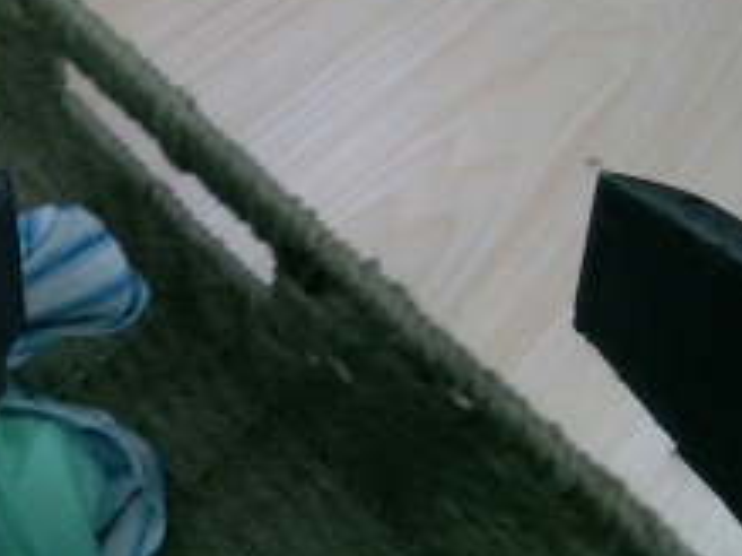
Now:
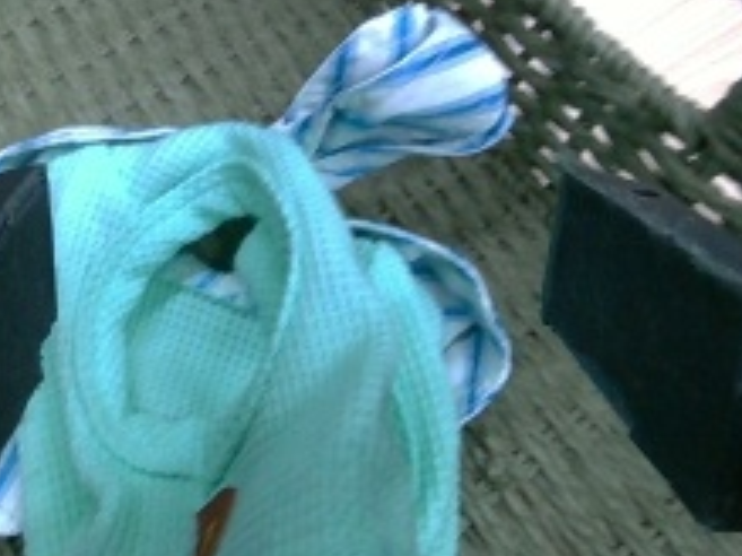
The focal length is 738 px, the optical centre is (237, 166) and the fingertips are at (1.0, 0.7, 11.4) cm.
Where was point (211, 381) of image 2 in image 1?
out of view
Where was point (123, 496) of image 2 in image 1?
out of view
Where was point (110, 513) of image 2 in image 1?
out of view
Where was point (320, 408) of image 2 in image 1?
out of view
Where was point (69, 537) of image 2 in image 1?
out of view
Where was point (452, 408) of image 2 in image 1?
out of view
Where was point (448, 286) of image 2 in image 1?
[117, 446]
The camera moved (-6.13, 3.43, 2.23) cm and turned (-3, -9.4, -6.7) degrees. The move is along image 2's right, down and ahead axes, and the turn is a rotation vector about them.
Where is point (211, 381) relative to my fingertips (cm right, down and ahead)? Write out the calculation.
In image 1: out of view, so can't triangulate
Estimated depth ≈ 17.3 cm
Right of the camera = (x − centre x) × depth / focal length = (211 − 237) × 17.3 / 738 = -0.6 cm
Down from the camera = (y − centre y) × depth / focal length = (381 − 166) × 17.3 / 738 = 5.0 cm
Offset = (right, down, depth) − fingertips = (-0.6, 5.0, 17.3) − (1.0, 0.7, 11.4) = (-1.6, 4.3, 5.9) cm
Between the fingers? no
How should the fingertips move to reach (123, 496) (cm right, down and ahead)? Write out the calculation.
In image 1: out of view, so can't triangulate
Estimated depth ≈ 15.6 cm
Right of the camera = (x − centre x) × depth / focal length = (123 − 237) × 15.6 / 738 = -2.4 cm
Down from the camera = (y − centre y) × depth / focal length = (496 − 166) × 15.6 / 738 = 7.0 cm
Offset = (right, down, depth) − fingertips = (-2.4, 7.0, 15.6) − (1.0, 0.7, 11.4) = (-3.4, 6.3, 4.2) cm
Between the fingers? no
